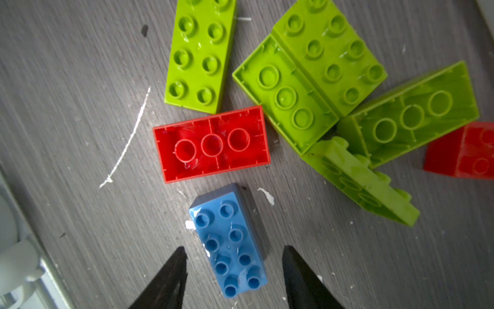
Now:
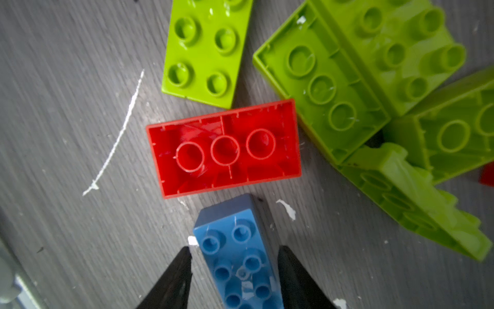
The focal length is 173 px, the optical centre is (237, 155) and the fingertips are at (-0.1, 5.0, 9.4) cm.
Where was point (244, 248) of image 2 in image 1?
[229, 223]
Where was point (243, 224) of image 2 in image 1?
[227, 203]
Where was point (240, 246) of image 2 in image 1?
[225, 221]
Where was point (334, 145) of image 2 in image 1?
[298, 140]
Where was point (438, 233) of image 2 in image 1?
[383, 208]
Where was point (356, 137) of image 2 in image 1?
[316, 134]
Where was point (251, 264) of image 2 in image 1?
[235, 237]
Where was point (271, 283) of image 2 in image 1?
[252, 253]
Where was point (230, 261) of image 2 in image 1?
[218, 234]
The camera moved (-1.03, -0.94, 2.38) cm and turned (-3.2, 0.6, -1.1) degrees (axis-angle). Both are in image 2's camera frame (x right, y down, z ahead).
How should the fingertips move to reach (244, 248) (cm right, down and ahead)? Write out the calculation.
In image 1: (229, 223)
Lens distortion: small
Corrected for the turn = (229, 223) rotated by (3.2, -0.6, 1.1) degrees = (226, 212)
Disparity in y = 212 − 248 = -36 px
Pixels from centre = 212 − 155 = 57 px
Depth = (focal length × move down − pixels from centre × move ahead) ÷ disparity = (173 × (-0.94) − 57 × 2.38) ÷ (-36) = (-162.62 − 135.66) ÷ (-36) = -298.28 ÷ (-36) = 8.3 cm
Right of the camera ≈ 0.4 cm
Down from the camera ≈ 4.2 cm
From the fingertips = (right, down, depth) − fingertips = (0.4, 4.2, 8.3) − (-0.1, 5.0, 9.4) = (0.5, -0.8, -1.1) cm
Between the fingers? maybe
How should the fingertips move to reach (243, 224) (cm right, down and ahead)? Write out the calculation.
In image 1: (227, 203)
Lens distortion: small
Corrected for the turn = (227, 203) rotated by (3.2, -0.6, 1.1) degrees = (225, 193)
Disparity in y = 193 − 224 = -31 px
Pixels from centre = 193 − 155 = 38 px
Depth = (focal length × move down − pixels from centre × move ahead) ÷ disparity = (173 × (-0.94) − 38 × 2.38) ÷ (-31) = (-162.62 − 90.44) ÷ (-31) = -253.06 ÷ (-31) = 8.2 cm
Right of the camera ≈ 0.3 cm
Down from the camera ≈ 3.1 cm
From the fingertips = (right, down, depth) − fingertips = (0.3, 3.1, 8.2) − (-0.1, 5.0, 9.4) = (0.4, -1.9, -1.2) cm
Between the fingers? no
